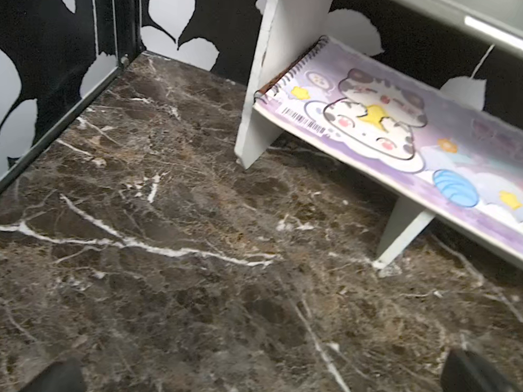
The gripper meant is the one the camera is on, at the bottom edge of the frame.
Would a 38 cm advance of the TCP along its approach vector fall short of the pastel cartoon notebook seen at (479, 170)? No.
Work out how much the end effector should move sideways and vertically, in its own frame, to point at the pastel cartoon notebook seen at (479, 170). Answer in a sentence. It's 20.5 cm to the right and 5.6 cm down in the gripper's frame.
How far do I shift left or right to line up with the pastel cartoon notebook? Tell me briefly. Looks like 20.5 cm to the right.
